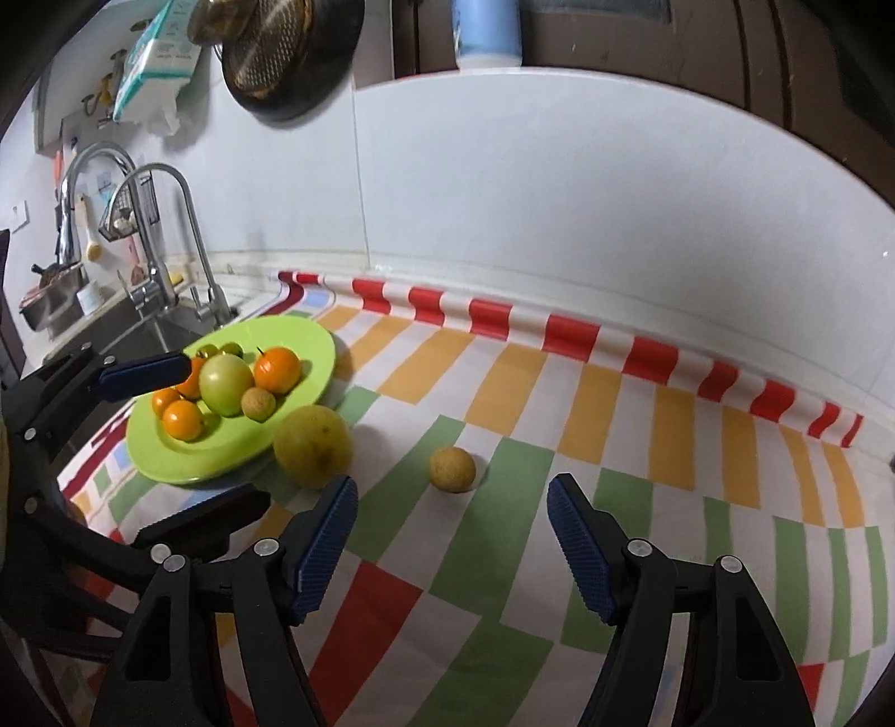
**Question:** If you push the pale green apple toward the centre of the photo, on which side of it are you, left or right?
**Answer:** left

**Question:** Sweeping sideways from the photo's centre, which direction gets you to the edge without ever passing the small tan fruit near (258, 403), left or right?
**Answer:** right

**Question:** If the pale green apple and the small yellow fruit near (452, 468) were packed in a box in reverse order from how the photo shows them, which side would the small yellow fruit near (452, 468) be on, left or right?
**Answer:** left

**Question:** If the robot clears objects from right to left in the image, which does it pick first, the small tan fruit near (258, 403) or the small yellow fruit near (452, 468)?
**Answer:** the small yellow fruit

